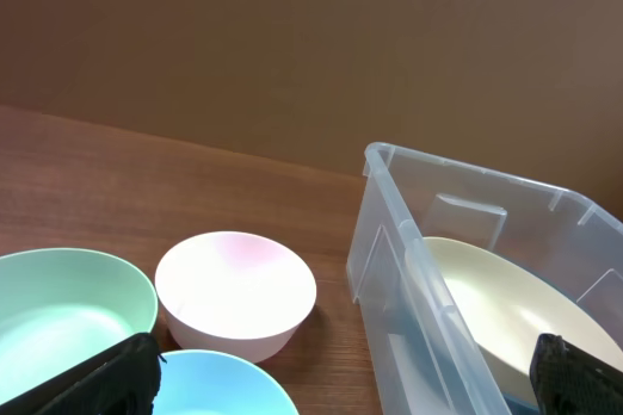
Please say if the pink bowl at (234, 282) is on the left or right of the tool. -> Left.
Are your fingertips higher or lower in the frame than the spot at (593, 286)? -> Lower.
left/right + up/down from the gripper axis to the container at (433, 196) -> Right: 0.092 m, down: 0.093 m.
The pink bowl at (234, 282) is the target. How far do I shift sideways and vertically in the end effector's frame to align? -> Left: 0.101 m, down: 0.132 m.
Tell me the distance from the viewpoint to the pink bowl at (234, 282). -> 0.344 m.
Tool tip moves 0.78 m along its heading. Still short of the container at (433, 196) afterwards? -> No.
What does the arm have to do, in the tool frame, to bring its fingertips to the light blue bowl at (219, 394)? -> Left: 0.080 m, down: 0.132 m, forward: 0.095 m.
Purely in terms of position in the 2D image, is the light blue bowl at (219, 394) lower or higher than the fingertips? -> Lower.
